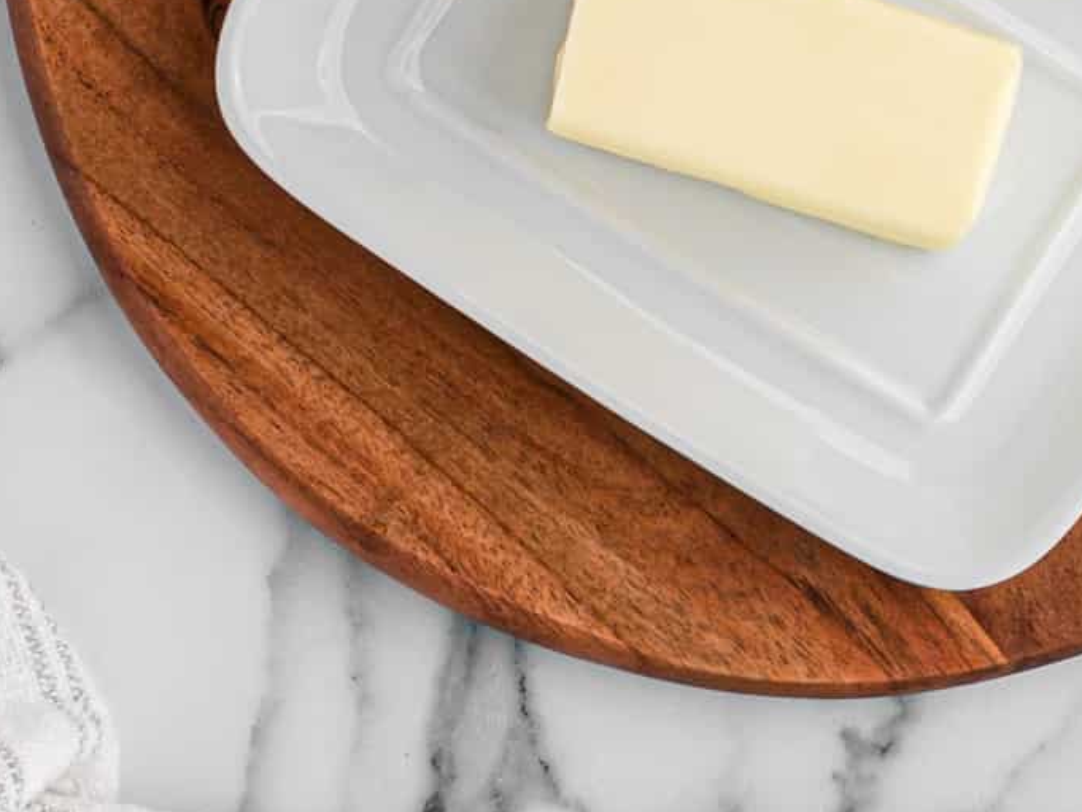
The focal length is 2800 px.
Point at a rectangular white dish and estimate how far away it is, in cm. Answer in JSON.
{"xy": [706, 269], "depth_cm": 51.1}
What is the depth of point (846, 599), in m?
0.510
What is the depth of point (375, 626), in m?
0.526
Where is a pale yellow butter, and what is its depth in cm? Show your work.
Pixel: (784, 86)
Opposite edges: (572, 18), (995, 154)
Apparent size = √((995 - 572)² + (154 - 18)²) = 444 px
Real size ≈ 7.7 cm
Depth = focal length × real size / apparent size = 2800 × 7.7 / 444 = 48.6 cm
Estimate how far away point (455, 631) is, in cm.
52.5
